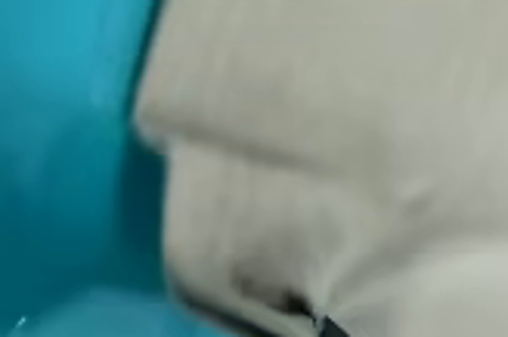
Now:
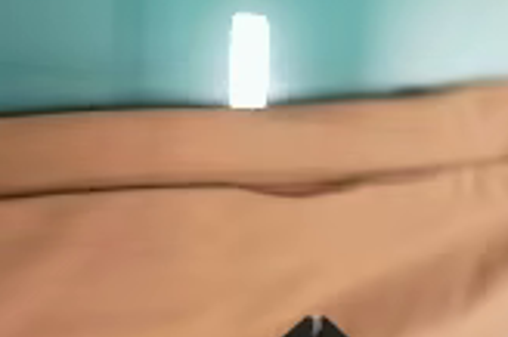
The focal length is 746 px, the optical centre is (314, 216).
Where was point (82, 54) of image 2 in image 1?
out of view
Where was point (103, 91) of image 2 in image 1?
out of view
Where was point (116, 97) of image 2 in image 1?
out of view
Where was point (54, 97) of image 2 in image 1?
out of view
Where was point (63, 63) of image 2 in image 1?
out of view
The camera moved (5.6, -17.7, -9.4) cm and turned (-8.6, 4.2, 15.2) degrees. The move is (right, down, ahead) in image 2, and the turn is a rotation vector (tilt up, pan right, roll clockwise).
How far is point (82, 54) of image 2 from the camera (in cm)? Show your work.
In image 1: out of view, so can't triangulate
Estimated depth ≈ 24.0 cm
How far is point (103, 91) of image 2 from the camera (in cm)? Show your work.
In image 1: out of view, so can't triangulate
Estimated depth ≈ 24.7 cm
